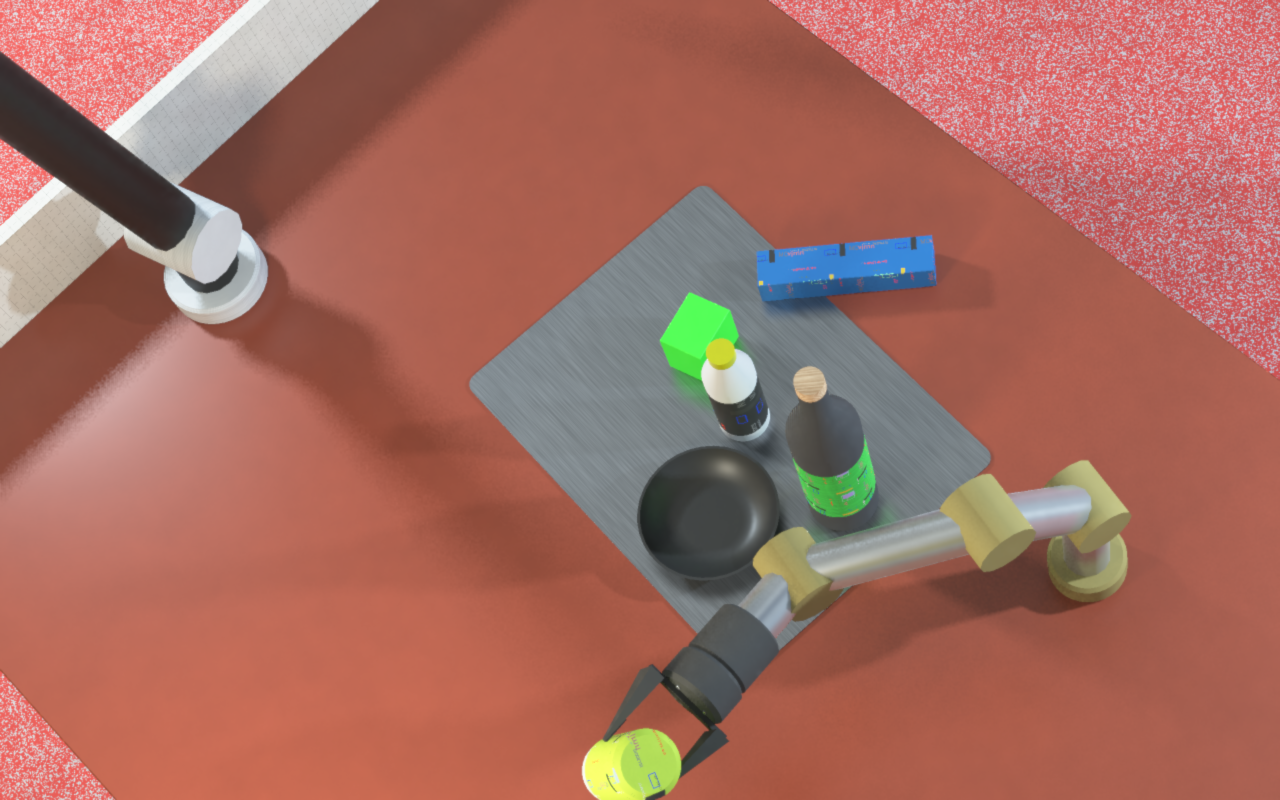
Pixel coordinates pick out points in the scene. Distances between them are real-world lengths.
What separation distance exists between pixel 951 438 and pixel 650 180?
481 mm

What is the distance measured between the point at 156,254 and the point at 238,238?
96 mm

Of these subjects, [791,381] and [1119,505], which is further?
[791,381]

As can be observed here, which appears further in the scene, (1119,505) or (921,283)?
(921,283)

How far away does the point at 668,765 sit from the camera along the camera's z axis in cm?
210.4

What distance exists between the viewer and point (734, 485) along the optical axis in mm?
2533

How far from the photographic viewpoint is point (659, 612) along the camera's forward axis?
249.8cm

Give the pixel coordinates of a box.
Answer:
[846, 268]

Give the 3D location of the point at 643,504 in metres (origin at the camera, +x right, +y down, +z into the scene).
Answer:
(0.004, 0.112, 2.520)

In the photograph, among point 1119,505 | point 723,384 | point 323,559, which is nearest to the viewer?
point 1119,505

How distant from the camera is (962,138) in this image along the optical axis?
355.5 centimetres

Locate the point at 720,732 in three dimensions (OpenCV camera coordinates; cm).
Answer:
(7.4, 30.6, 216.9)

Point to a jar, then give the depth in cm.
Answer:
(632,766), 209.5 cm

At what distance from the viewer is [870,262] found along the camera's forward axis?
101.38 inches

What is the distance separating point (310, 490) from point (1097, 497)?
0.894 metres

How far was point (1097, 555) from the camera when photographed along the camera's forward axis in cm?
234.1

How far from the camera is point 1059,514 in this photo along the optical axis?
2.209 metres

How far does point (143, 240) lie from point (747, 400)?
0.712m

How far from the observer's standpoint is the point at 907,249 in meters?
2.573
